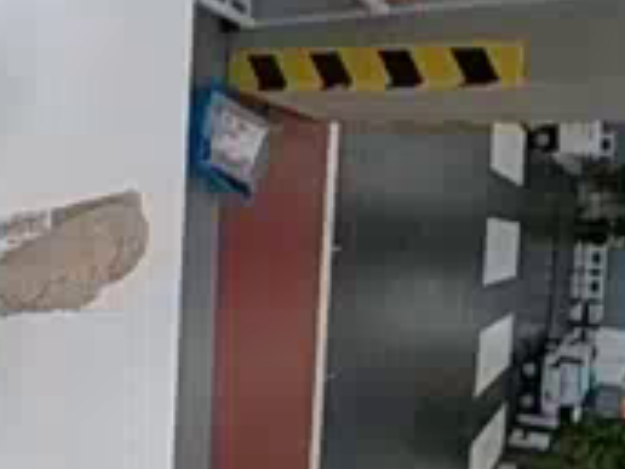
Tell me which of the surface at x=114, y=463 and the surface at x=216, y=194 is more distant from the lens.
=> surface at x=216, y=194
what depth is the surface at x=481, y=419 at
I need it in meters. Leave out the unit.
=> 6.97
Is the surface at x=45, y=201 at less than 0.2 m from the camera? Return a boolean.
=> False
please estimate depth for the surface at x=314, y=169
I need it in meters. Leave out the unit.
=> 3.11
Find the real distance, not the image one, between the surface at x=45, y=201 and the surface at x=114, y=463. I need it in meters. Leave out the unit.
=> 0.16
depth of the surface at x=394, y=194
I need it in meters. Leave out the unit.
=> 4.15
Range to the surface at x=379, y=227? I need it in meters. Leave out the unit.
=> 3.94
